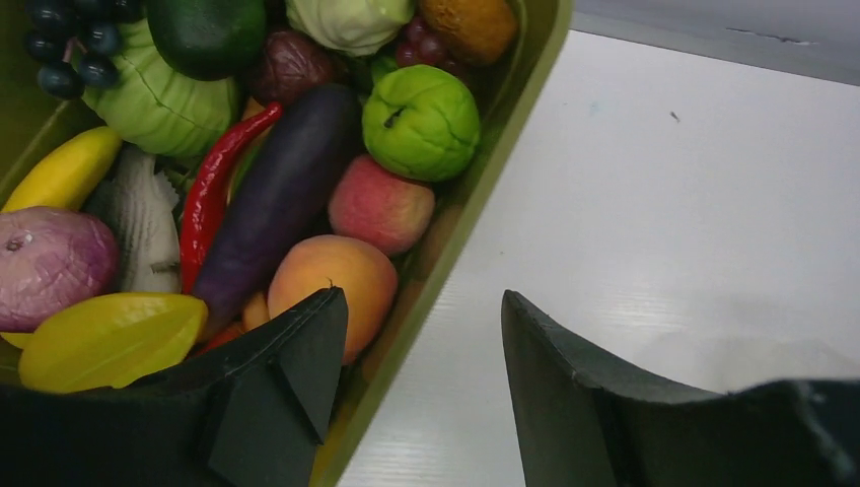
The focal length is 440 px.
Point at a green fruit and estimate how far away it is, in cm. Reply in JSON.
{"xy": [419, 119], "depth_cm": 23.1}
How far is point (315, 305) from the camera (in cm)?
12.1
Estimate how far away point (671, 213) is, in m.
0.42
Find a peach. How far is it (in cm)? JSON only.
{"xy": [330, 261], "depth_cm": 23.9}
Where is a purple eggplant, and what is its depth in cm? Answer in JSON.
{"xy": [308, 149], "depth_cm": 24.4}
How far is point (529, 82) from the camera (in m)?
0.22
